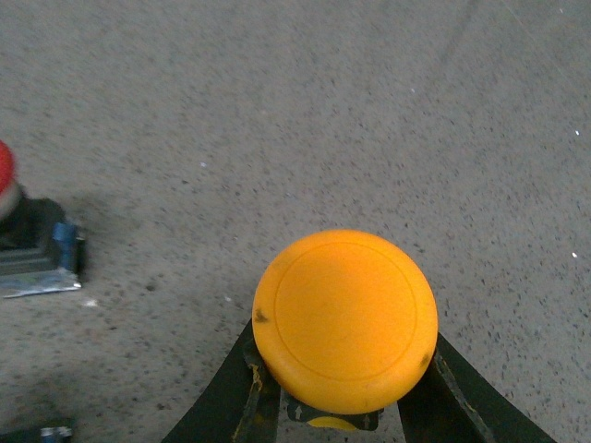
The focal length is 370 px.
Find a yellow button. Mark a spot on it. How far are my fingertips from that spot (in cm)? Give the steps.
Where the fingertips would meet: at (327, 304), depth: about 10.2 cm
Yellow button: at (343, 318), depth: about 7.1 cm
Ahead = object depth - fingertip depth = 7.1 - 10.2 = -3.1 cm
Right of the fingertips: about 0.1 cm
Down from the fingertips: about -0.4 cm
Straight-line distance = sqrt(ahead^2 + right^2 + down^2) = sqrt((-3.1)^2 + 0.1^2 + (-0.4)^2) = 3.1 cm
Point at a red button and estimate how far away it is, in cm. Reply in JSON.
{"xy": [28, 250], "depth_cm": 13.9}
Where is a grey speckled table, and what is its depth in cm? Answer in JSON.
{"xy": [369, 111], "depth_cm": 26.6}
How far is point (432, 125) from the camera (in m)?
0.267
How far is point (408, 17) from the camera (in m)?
0.349
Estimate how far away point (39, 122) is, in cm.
21.9
